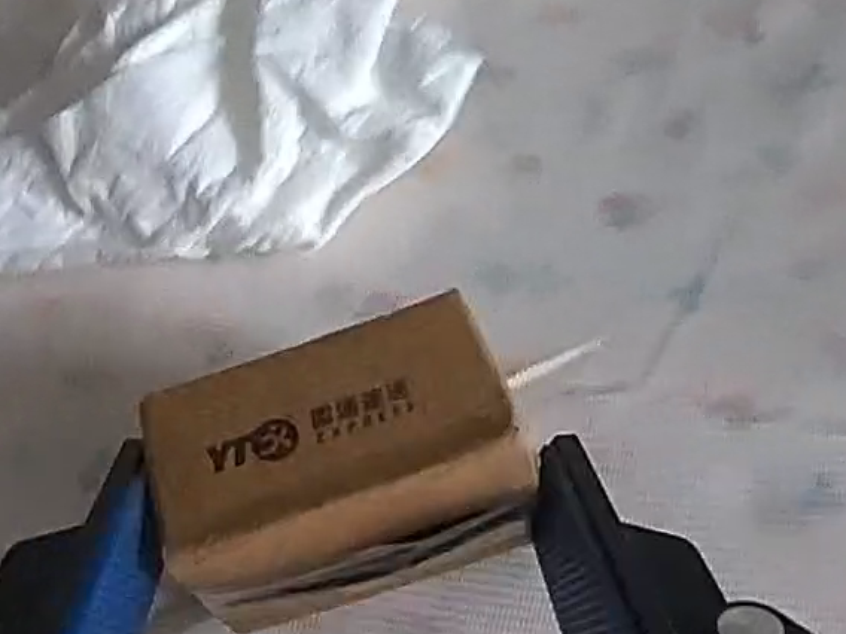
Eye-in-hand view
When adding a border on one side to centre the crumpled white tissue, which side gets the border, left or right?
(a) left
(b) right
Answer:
a
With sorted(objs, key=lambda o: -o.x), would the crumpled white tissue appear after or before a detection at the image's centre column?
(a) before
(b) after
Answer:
b
